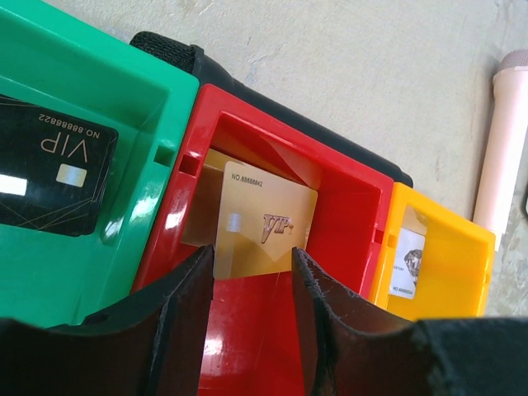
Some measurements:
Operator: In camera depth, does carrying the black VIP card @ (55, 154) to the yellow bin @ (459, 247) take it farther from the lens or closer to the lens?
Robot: farther
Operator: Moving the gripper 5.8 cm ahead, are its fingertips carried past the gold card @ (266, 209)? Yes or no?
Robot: yes
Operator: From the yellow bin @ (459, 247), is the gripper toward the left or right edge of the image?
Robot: left
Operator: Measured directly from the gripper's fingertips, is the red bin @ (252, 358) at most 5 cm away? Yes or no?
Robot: no
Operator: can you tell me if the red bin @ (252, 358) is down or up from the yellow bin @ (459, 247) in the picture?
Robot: down
